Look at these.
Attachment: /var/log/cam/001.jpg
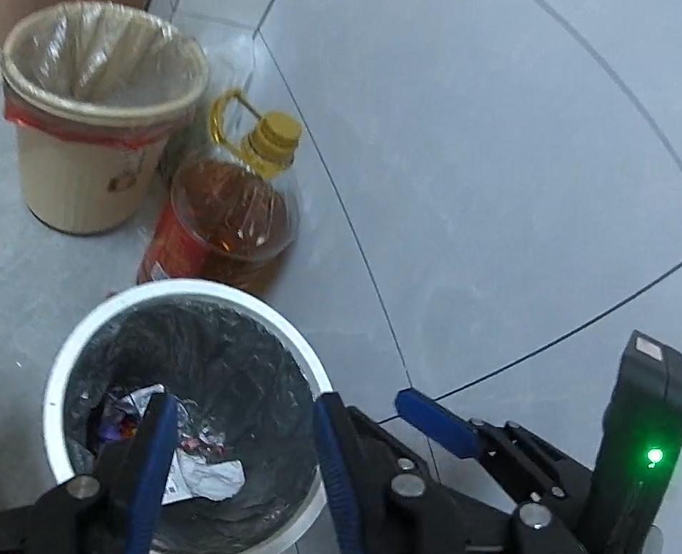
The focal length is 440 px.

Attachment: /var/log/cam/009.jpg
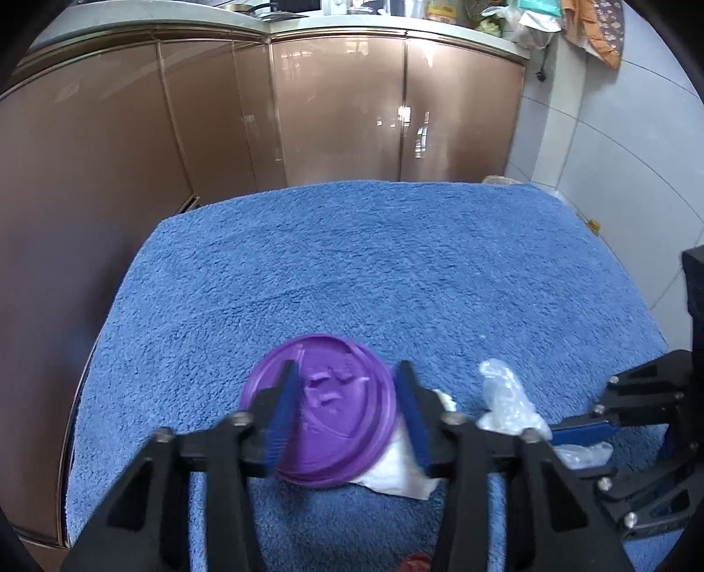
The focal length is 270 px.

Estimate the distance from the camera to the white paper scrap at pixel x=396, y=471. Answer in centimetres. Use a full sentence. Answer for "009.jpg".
The white paper scrap at pixel x=396, y=471 has a depth from the camera of 10.7cm.

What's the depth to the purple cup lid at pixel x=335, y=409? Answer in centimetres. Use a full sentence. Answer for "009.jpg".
From where the picture was taken, the purple cup lid at pixel x=335, y=409 is about 11.1cm away.

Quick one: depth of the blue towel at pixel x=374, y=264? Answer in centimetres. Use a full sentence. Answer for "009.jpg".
Along the camera's viewing axis, the blue towel at pixel x=374, y=264 is 21.0cm out.

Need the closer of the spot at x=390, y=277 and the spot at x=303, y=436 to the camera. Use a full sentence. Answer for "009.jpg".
Checking the spot at x=390, y=277 against the spot at x=303, y=436, the one with less depth is the spot at x=303, y=436.

